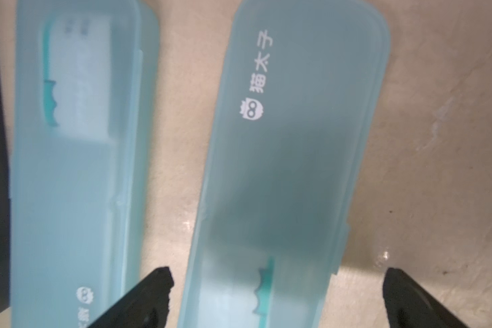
### is the gripper right of the outer teal case at (308, 37)
No

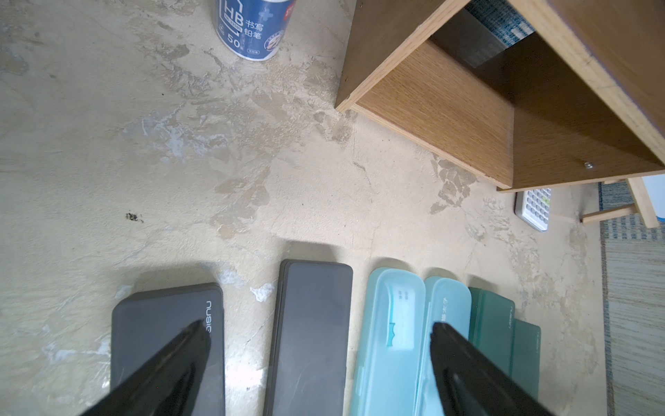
### is the gripper right of the blue lid at (391, 335)
No

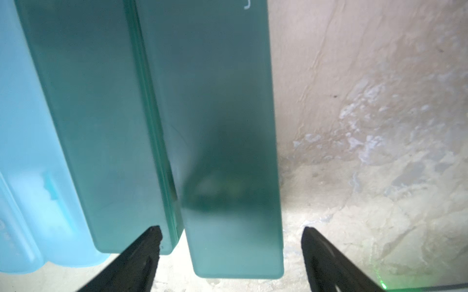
### is the gripper right of the green case at (207, 41)
Yes

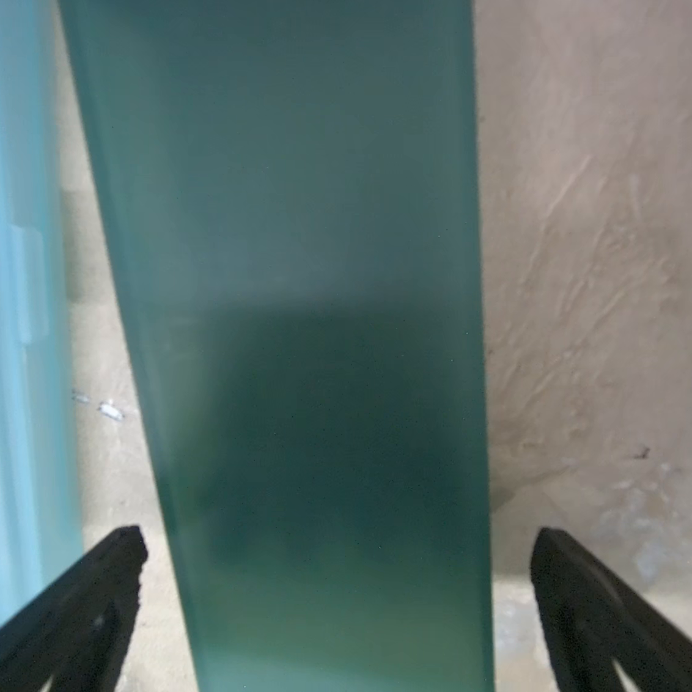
### is the gripper right of the green case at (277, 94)
Yes

